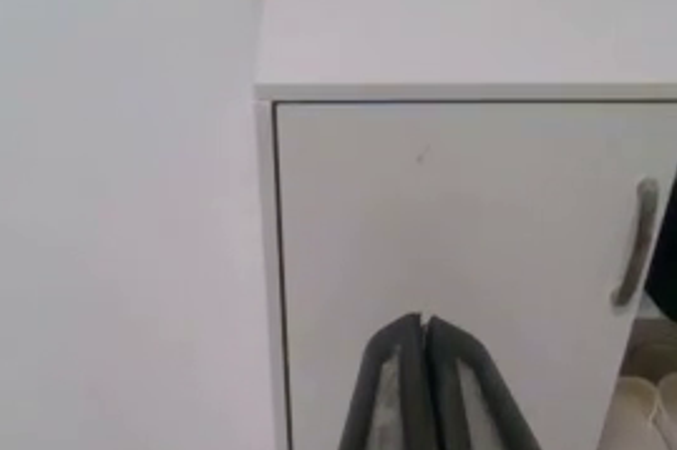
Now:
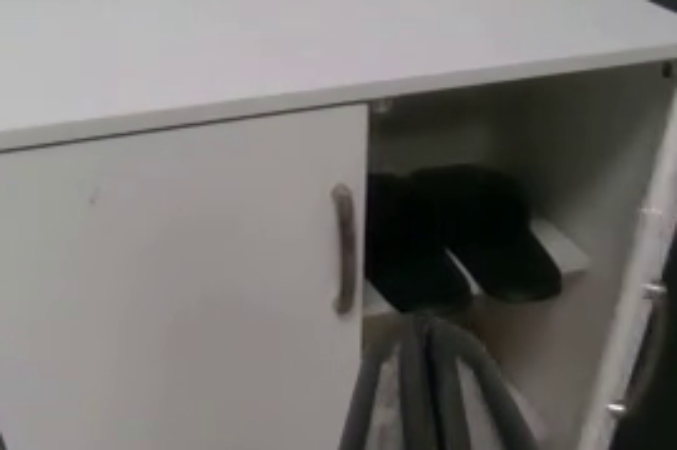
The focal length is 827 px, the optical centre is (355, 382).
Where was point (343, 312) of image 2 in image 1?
[619, 307]
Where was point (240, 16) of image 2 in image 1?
[578, 8]
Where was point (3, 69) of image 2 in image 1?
[364, 33]
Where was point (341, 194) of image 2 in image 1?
[647, 190]
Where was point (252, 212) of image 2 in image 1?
[560, 193]
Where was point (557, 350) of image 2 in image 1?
out of view
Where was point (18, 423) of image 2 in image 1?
[307, 349]
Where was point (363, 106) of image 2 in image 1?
out of view
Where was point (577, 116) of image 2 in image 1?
out of view
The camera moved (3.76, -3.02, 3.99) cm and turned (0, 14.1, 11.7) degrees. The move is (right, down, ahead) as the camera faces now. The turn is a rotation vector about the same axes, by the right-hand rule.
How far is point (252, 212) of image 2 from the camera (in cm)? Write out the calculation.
Same point in image 1: (560, 193)
Lens distortion: small
Without the rotation = (560, 193) rotated by (0, -14.1, -11.7) degrees = (313, 181)
Shift in x = 313 - 252 = 61 px
Pixels from centre = 313 - 355 = -42 px
Depth = (focal length * move right - pixels from centre * move ahead) / shift = (827 * 3.76 - (-42) * 3.99) / 61 = (3109.52 - (-167.58)) / 61 = 3277.1 / 61 = 53.7 cm
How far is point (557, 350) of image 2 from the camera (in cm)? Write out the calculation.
Same point in image 1: out of view, so can't triangulate
Depth ≈ 89.3 cm
